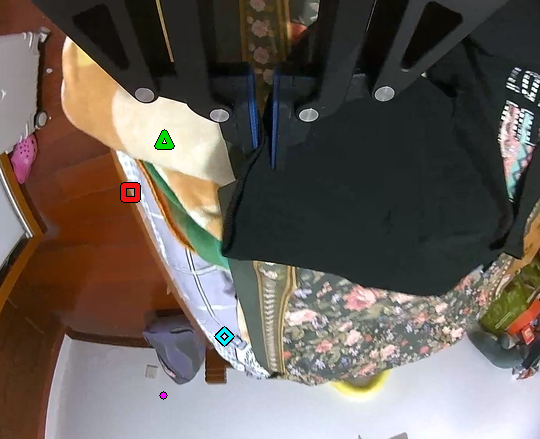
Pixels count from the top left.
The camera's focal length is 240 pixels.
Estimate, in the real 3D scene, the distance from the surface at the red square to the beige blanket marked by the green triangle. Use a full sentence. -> The segment joining the surface at the red square and the beige blanket marked by the green triangle has a length of 256 mm.
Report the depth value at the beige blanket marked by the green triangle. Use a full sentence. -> From the lens, the beige blanket marked by the green triangle is about 141 mm away.
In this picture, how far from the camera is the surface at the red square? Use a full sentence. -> Judging by eye, the surface at the red square is 342 mm from the camera.
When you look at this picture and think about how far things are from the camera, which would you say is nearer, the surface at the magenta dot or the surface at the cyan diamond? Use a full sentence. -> Depth-wise, of the surface at the magenta dot and the surface at the cyan diamond, the nearer is the surface at the cyan diamond.
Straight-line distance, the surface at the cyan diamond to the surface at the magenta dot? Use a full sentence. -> The distance separating the surface at the cyan diamond and the surface at the magenta dot is roughly 1174 mm.
